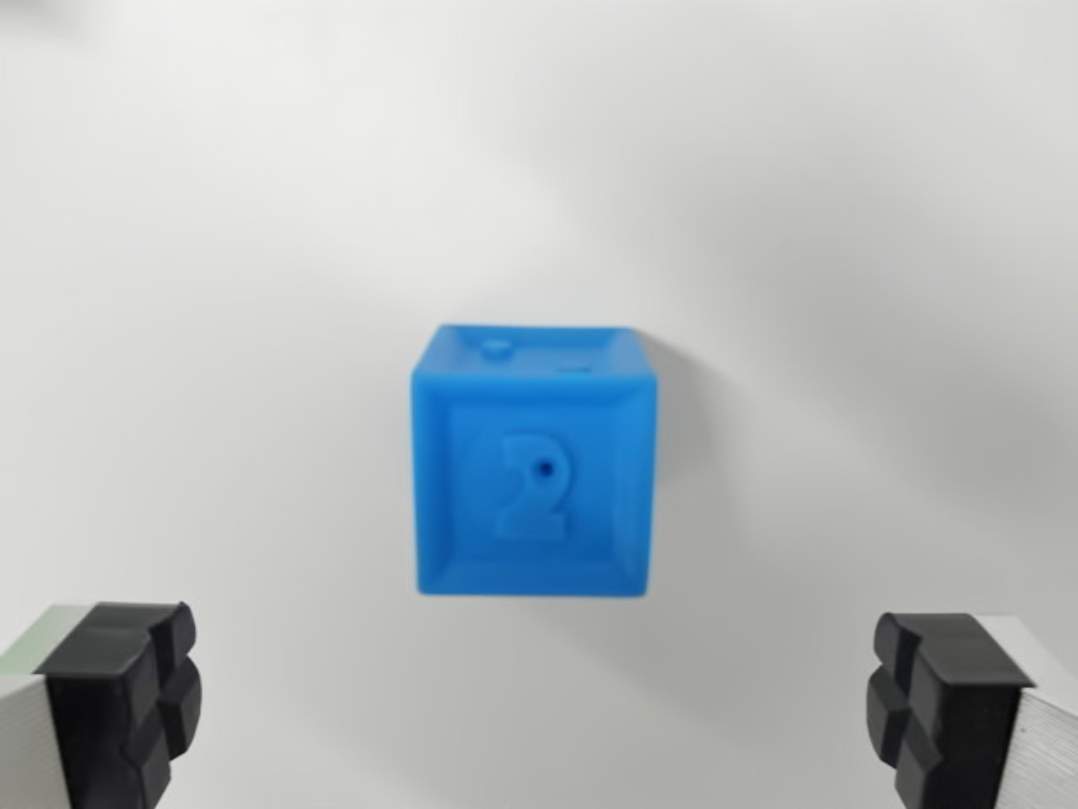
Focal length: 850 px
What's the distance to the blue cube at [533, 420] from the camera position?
Its depth is about 191 millimeters.
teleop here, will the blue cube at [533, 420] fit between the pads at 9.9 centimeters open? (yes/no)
yes
